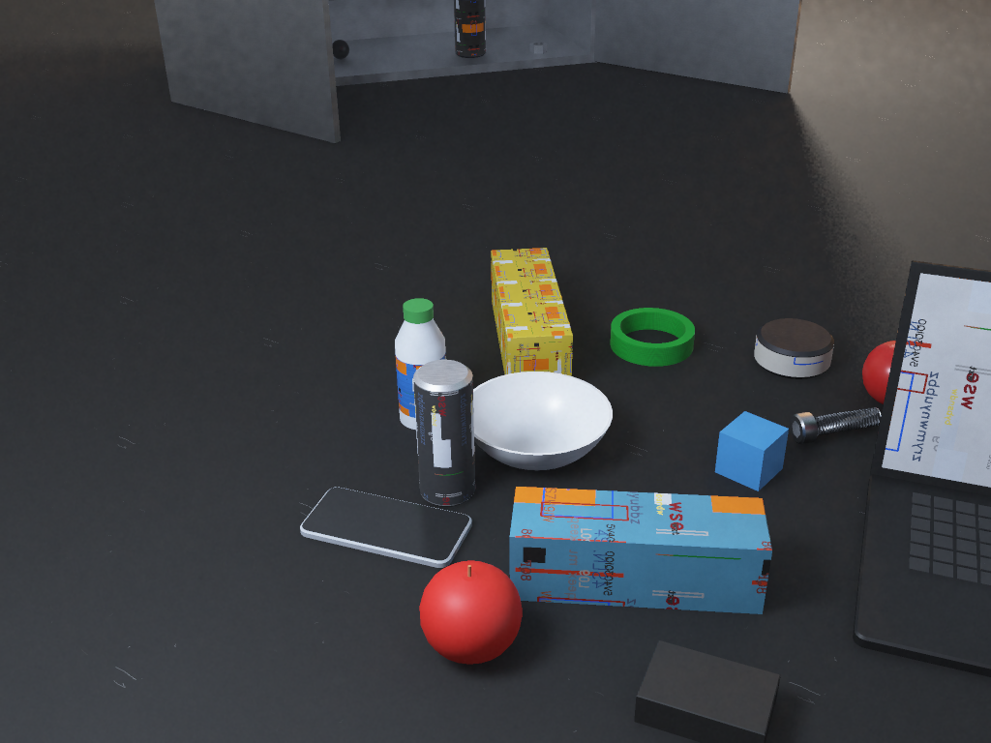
- nearer the camera? the box @ (640, 549) or the bowl @ (539, 419)
= box
- The surface at (975, 113) or the can @ (794, 348): which one is farther away from the camera?
= surface at (975, 113)
- How far into the scene is the surface at (639, 442), counting from the camera, in cm?
= 110.0
- Is the surface at (424, 361) or the surface at (956, 47) the nearer one?
= surface at (424, 361)
- Estimate depth: the surface at (808, 428). (Unit: cm)
= 107.6
- From where this photo was taken, how far away is the surface at (559, 283), in cm?
= 140.8
